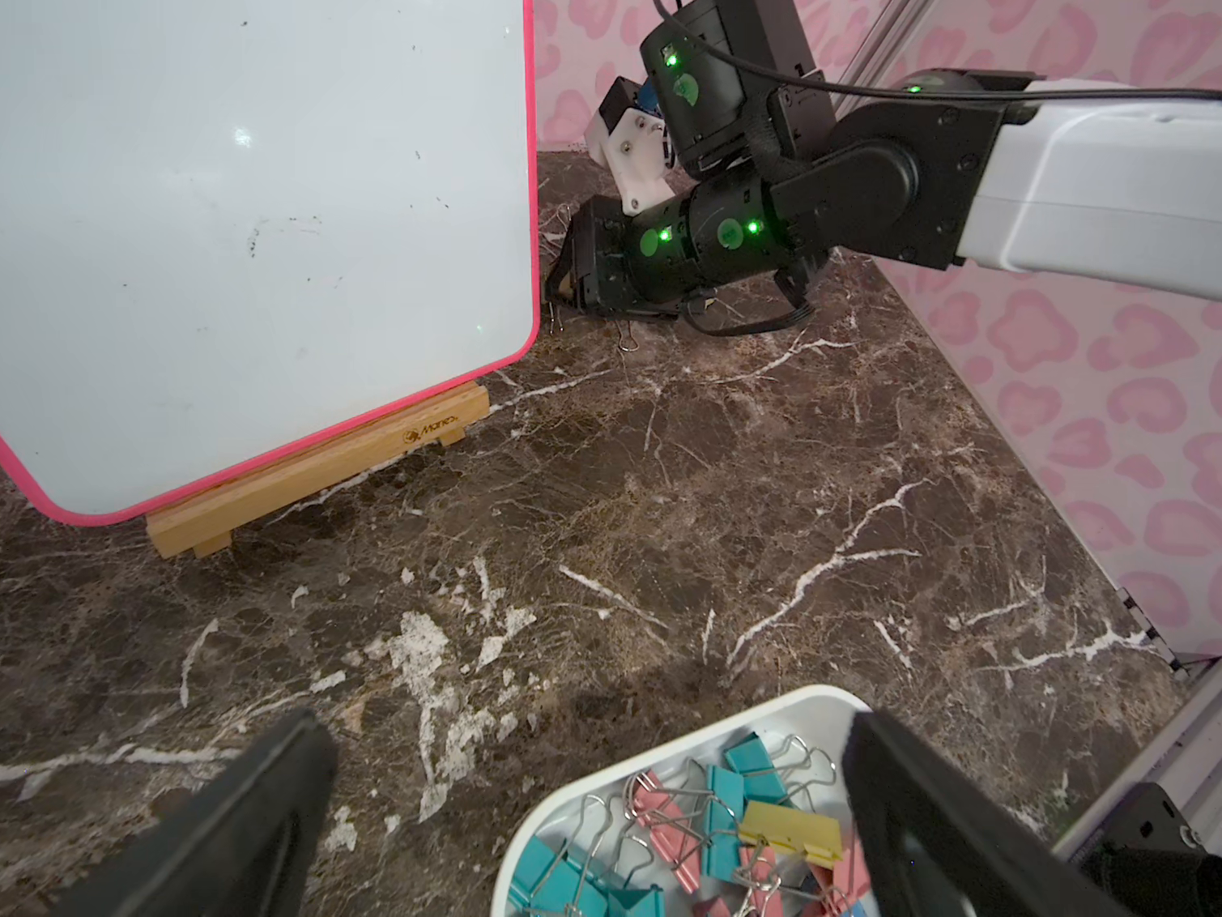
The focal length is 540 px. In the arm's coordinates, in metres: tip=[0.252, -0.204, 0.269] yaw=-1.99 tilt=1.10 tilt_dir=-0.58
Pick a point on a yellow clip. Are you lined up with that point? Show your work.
Yellow clip: pixel (793, 830)
Where the gripper would land if lowered straight down: (453, 801)
Gap right in the picture ~ 0.183 m
Gap up in the picture ~ -0.014 m
Picture right, in the arm's axes = (cos(yaw), sin(yaw)) = (cos(-1.99), sin(-1.99)) = (-0.407, -0.913)
Picture up, in the arm's axes = (-sin(yaw), cos(yaw)) = (0.913, -0.407)
Move = gap right * picture right + gap up * picture up = 0.183 * (-0.407, -0.913) + (-0.014) * (0.913, -0.407) = (-0.087, -0.161) m
Goal = tip + move = (0.252, -0.204) + (-0.087, -0.161) = (0.165, -0.365) m
Distance to move = sqrt((-0.087)**2 + (-0.161)**2) = 0.183 m
Lined up (within 0.02 m)? 0.183 >= 0.02, so no
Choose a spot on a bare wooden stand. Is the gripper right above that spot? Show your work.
Bare wooden stand: pixel (193, 526)
Where the gripper would land if lowered straight down: (453, 801)
Gap right in the picture ~ -0.149 m
Gap up in the picture ~ 0.106 m
Picture right, in the arm's axes = (cos(yaw), sin(yaw)) = (cos(-1.99), sin(-1.99)) = (-0.407, -0.913)
Picture up, in the arm's axes = (-sin(yaw), cos(yaw)) = (0.913, -0.407)
Move = gap right * picture right + gap up * picture up = -0.149 * (-0.407, -0.913) + 0.106 * (0.913, -0.407) = (0.157, 0.093) m
Goal = tip + move = (0.252, -0.204) + (0.157, 0.093) = (0.409, -0.111) m
Distance to move = sqrt(0.157**2 + 0.093**2) = 0.182 m
Lined up (within 0.02 m)? 0.182 >= 0.02, so no
